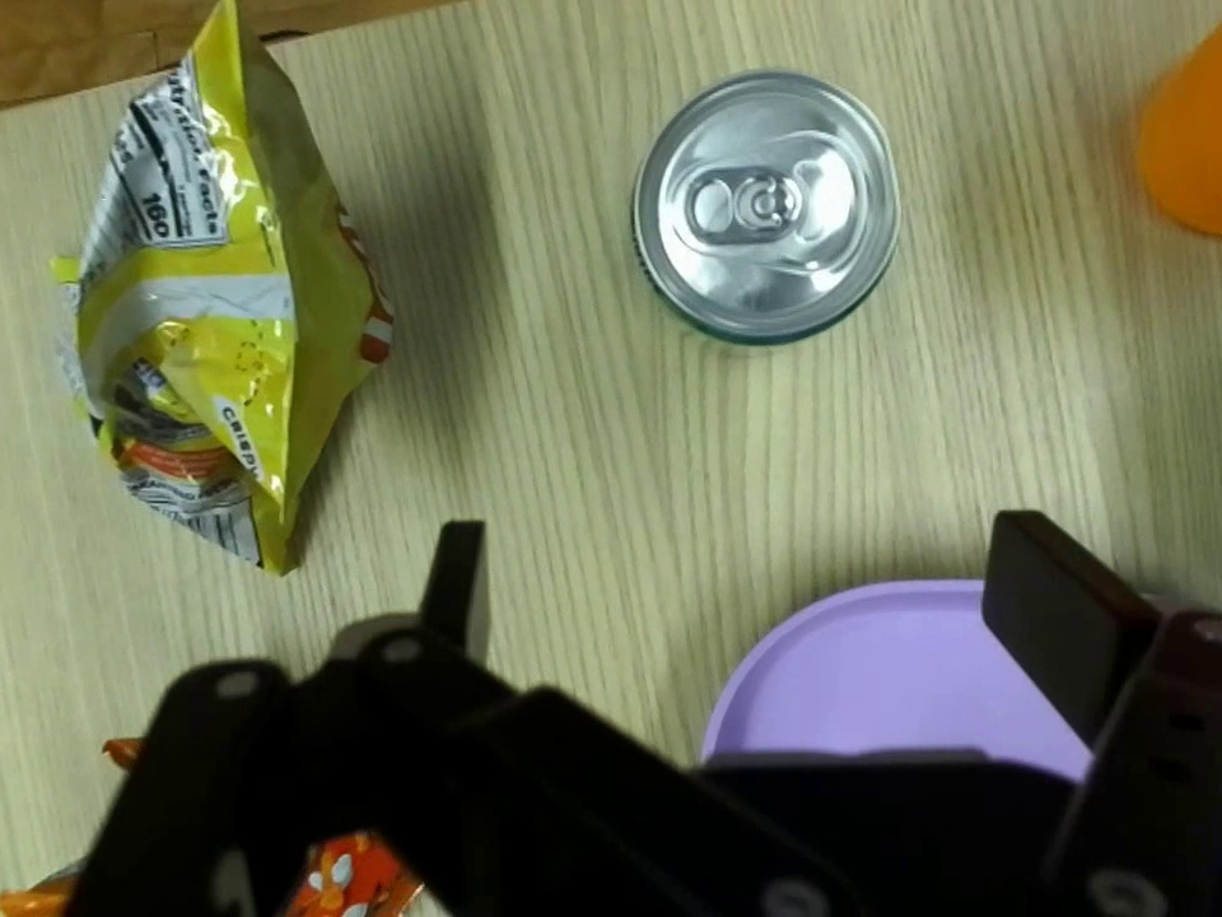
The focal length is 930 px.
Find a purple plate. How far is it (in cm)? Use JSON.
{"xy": [886, 676], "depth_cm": 29.5}
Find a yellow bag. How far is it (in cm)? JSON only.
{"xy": [213, 317], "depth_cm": 24.2}
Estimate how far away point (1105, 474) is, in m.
0.287
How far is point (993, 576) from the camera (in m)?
0.160
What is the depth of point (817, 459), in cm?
29.7
